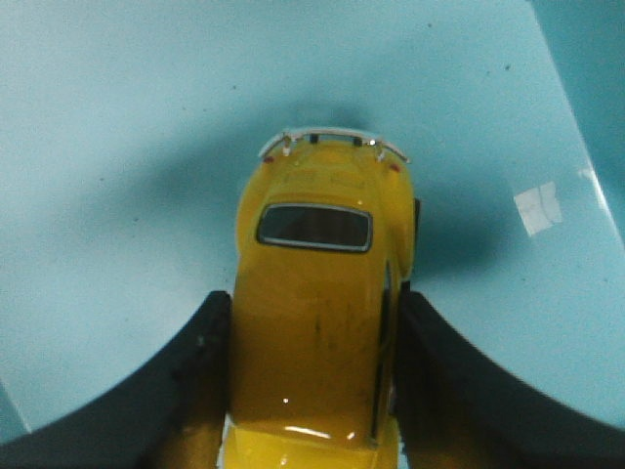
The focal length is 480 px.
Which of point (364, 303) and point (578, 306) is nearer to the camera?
point (364, 303)

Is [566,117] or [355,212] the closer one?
[355,212]

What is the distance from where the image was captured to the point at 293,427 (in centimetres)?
9.4

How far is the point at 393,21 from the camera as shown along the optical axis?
0.156 metres

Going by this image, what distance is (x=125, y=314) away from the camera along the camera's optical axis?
0.169 metres

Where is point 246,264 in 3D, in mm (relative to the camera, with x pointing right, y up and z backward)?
(-14, -11, -103)

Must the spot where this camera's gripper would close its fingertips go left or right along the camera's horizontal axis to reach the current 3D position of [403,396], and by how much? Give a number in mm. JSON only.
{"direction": "right", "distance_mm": 18}

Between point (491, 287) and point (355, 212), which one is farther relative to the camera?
point (491, 287)

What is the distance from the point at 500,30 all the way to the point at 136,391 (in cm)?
14.8

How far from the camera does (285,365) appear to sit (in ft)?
0.312

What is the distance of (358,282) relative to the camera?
98mm

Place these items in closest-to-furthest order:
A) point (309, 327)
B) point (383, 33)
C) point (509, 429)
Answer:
point (509, 429), point (309, 327), point (383, 33)

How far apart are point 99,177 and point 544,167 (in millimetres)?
149

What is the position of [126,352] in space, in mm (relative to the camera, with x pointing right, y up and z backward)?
(-66, -48, -170)

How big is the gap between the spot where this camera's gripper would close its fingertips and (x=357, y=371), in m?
0.023

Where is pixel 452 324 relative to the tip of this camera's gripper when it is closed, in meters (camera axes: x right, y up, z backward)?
(0.049, -0.005, -0.051)

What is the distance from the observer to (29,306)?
17.0cm

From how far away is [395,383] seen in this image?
102mm

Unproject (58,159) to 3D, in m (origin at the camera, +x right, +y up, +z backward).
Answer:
(-0.086, 0.019, -0.164)

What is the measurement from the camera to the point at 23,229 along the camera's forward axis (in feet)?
0.548

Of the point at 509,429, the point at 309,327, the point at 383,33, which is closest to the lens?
the point at 509,429

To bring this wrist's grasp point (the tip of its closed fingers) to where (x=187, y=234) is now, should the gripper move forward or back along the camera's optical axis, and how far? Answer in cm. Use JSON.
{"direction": "forward", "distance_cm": 5.0}

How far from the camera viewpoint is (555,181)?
0.161m

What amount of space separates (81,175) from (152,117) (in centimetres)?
3.2

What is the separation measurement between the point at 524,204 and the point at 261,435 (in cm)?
11.4

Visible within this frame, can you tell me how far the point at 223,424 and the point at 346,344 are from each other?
2.8 centimetres
